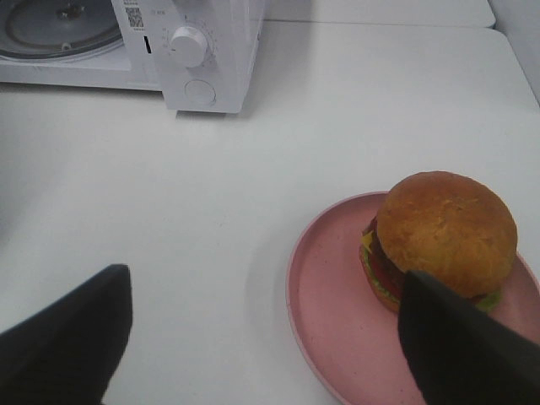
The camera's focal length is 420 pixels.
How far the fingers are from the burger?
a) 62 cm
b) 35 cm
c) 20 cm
c
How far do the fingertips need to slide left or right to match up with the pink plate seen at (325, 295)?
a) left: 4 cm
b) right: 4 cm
b
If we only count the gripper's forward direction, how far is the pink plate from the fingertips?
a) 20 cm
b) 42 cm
a
